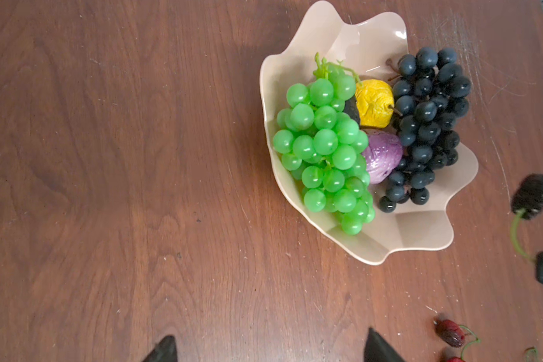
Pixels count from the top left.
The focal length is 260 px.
Q: Does dragging the shallow peach-pink wavy-rimmed bowl located at x=427, y=232 rightward take it away from the middle of the image?
A: yes
Q: Turned upside down, would this picture show the small yellow fruit located at x=375, y=102 on the gripper's left?
A: yes
Q: If the camera were level and pointing due south, would the round purple fruit located at x=382, y=156 be toward the east or west?
A: west
Q: Turn this photo upside down. Is the gripper then to the left or right of the round purple fruit located at x=382, y=156?
A: right
